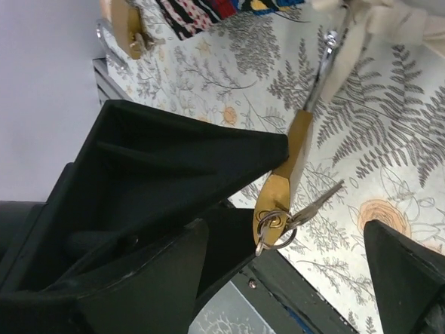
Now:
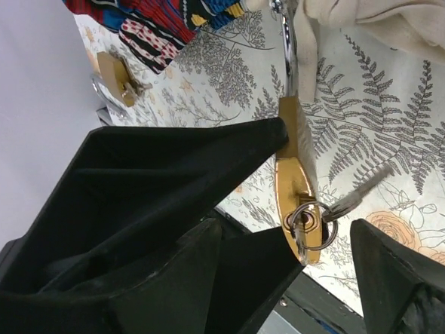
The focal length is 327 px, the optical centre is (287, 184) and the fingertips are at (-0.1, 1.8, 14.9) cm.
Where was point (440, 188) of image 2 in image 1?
[443, 183]
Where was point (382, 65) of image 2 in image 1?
[414, 55]
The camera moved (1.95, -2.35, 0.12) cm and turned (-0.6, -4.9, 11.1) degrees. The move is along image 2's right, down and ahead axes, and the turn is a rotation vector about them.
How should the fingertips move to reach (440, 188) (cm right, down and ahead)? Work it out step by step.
In image 1: (443, 183)
Lens distortion: small
Without the rotation = (443, 183) rotated by (0.6, 4.9, -11.1) degrees = (475, 145)
Shift in y = 145 - 188 = -43 px
Pixels from centre = 145 - 184 = -39 px
Depth = (focal length · move down - pixels from centre · move ahead) / shift = (327 · (-2.35) - (-39) · 0.12) / (-43) = (-768.45 - (-4.68)) / (-43) = -763.77 / (-43) = 17.8 cm
Right of the camera = (x - centre x) · depth / focal length = (440 - 287) · 17.8 / 327 = 8.3 cm
Down from the camera = (y - centre y) · depth / focal length = (188 - 184) · 17.8 / 327 = 0.2 cm
Offset = (right, down, depth) - fingertips = (8.3, 0.2, 17.8) - (-0.1, 1.8, 14.9) = (8.4, -1.6, 2.9) cm
Would closing now pinch that exact spot? no
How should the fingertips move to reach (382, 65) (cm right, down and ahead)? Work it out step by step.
In image 1: (414, 55)
Lens distortion: small
Without the rotation = (414, 55) rotated by (0.6, 4.9, -11.1) degrees = (419, 21)
Shift in y = 21 - 65 = -44 px
Pixels from centre = 21 - 184 = -163 px
Depth = (focal length · move down - pixels from centre · move ahead) / shift = (327 · (-2.35) - (-163) · 0.12) / (-44) = (-768.45 - (-19.56)) / (-44) = -748.89 / (-44) = 17.0 cm
Right of the camera = (x - centre x) · depth / focal length = (382 - 287) · 17.0 / 327 = 4.9 cm
Down from the camera = (y - centre y) · depth / focal length = (65 - 184) · 17.0 / 327 = -6.2 cm
Offset = (right, down, depth) - fingertips = (4.9, -6.2, 17.0) - (-0.1, 1.8, 14.9) = (5.0, -8.0, 2.1) cm
Would closing now pinch that exact spot? no
